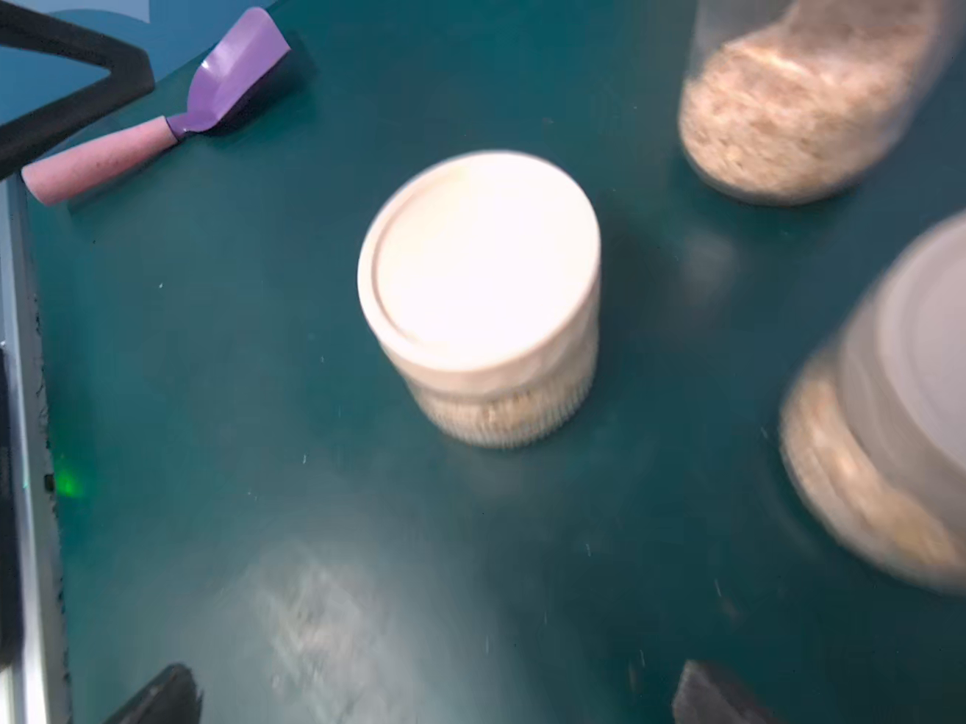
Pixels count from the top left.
If paper is unrolled rightward across the image from beyond both, which of the lid at 481,252 or the jar at 956,420 vanishes under it second?
=> the jar
A graduated filter darkens the photo progressively toward its bottom edge. Which of the jar at 956,420 or the lid at 481,252 gets darkened more?
=> the jar
Compared with the lid at 481,252, does the jar at 956,420 need the focus ring turned more toward infinity?
=> no
If a flashlight at the jar at 956,420 were aimed straight at the lid at 481,252, which way across the photo would its beam point, right or left?
=> left
If a printer prints this photo starting from its bottom edge, which of the lid at 481,252 or the jar at 956,420 gets printed first?
=> the jar
In a nearest-first ordering of the jar at 956,420 and the lid at 481,252 by distance from the camera, would placing the lid at 481,252 second be wrong or correct?
=> correct
